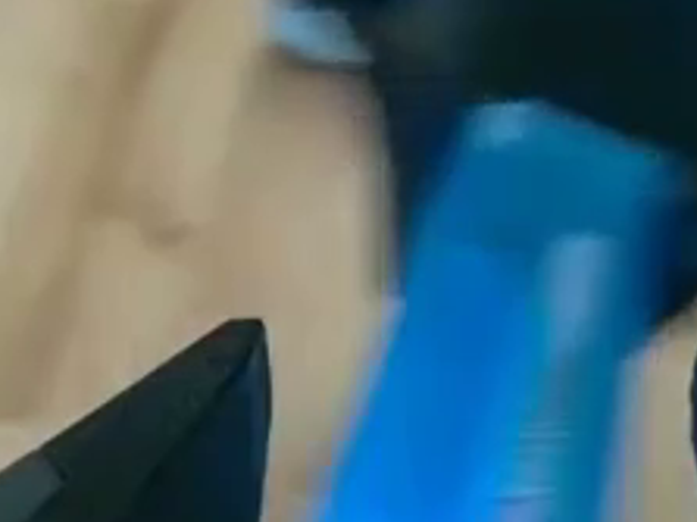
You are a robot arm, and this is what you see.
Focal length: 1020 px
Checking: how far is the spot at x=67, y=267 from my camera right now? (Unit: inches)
13.4
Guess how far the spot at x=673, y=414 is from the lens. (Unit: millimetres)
331
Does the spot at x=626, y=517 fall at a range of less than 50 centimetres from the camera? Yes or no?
yes
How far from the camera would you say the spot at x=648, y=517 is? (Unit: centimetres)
31.0
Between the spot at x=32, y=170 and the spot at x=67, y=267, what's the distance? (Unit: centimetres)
4.6
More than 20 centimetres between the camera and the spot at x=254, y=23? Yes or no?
yes
